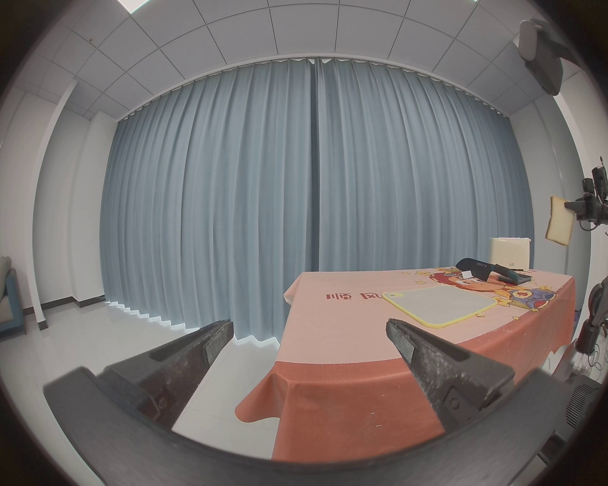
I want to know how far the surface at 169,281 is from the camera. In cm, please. approx. 128 cm
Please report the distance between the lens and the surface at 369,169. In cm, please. approx. 116 cm
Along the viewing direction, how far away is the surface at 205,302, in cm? approx. 128 cm
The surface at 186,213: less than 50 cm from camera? no
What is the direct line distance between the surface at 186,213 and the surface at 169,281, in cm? approx. 69 cm
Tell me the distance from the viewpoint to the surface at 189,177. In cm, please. approx. 124 cm
